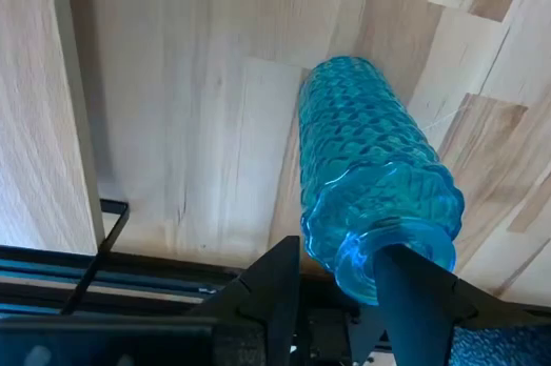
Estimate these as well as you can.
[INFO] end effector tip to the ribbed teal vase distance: 0.024 m
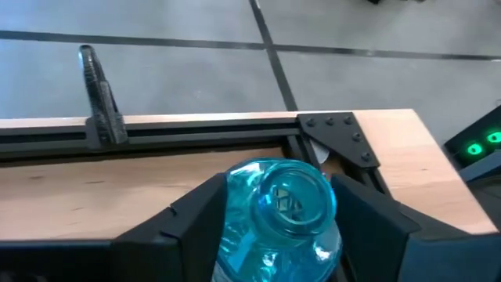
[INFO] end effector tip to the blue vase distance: 0.024 m
